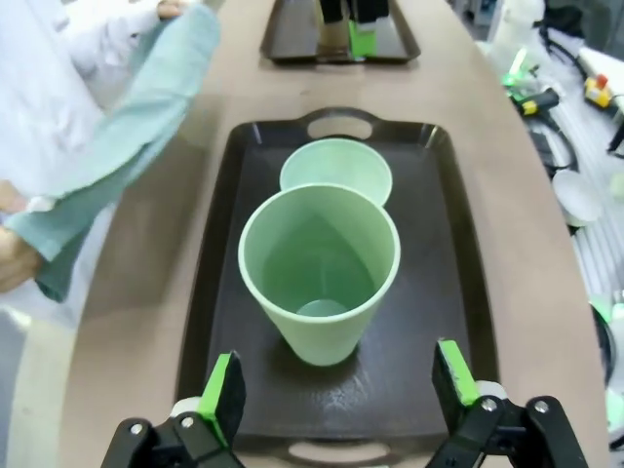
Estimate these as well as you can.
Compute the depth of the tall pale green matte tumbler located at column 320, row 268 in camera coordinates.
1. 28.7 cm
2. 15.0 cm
1
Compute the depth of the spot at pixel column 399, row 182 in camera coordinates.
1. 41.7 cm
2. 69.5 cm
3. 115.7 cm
1
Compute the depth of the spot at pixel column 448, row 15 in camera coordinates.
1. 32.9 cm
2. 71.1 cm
2
